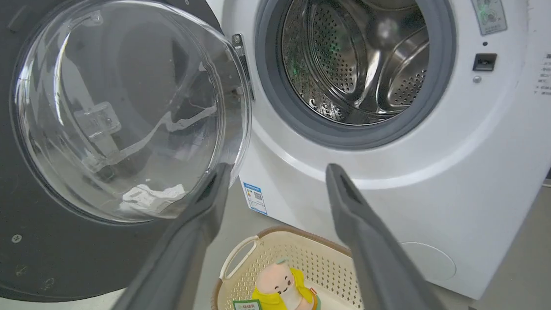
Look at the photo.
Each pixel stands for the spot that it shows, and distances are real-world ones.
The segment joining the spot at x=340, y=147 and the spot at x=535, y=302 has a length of 0.512 m.
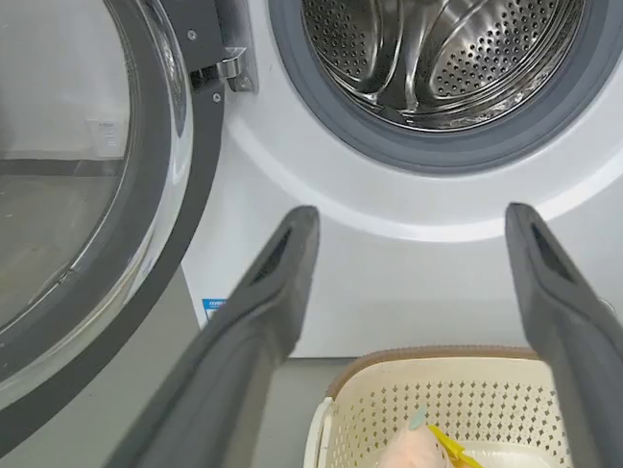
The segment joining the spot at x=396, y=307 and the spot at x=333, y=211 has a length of 0.159 m.
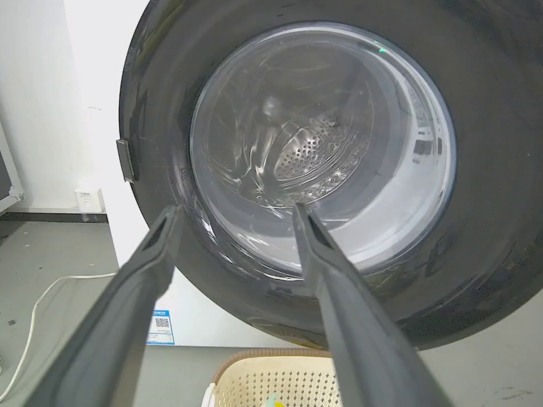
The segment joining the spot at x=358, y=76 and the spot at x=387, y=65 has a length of 0.038 m.
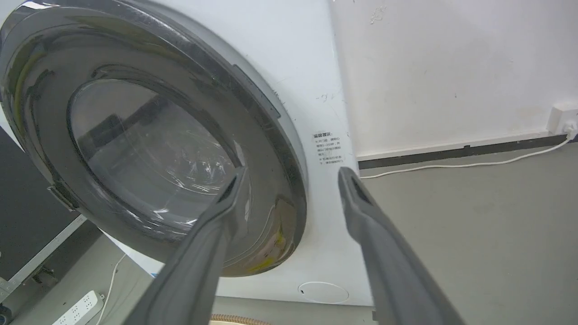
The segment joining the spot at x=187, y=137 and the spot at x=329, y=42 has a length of 0.268 m.
